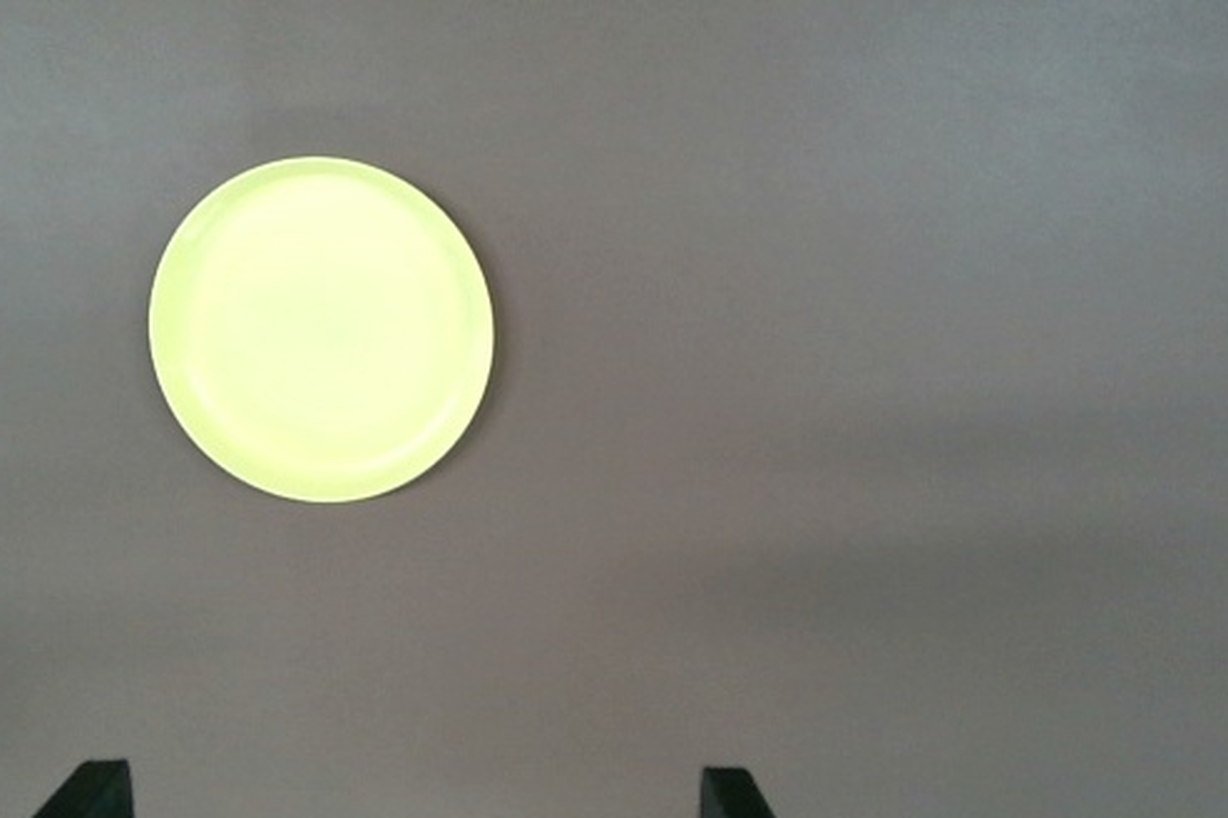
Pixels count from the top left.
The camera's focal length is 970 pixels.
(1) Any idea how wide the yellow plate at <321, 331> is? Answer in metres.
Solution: 0.185 m
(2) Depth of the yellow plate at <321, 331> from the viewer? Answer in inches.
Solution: 20.7 in
